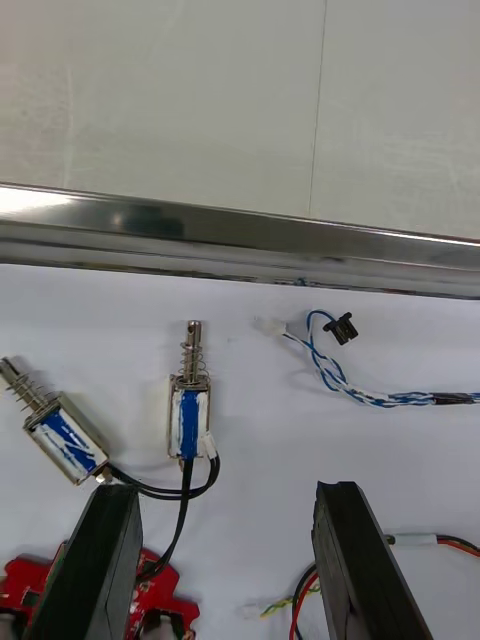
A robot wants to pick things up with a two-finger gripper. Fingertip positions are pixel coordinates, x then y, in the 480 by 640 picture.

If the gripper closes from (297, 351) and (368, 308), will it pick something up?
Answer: Yes

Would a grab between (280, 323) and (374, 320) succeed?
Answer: Yes

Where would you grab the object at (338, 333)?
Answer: [[282, 323], [373, 320]]

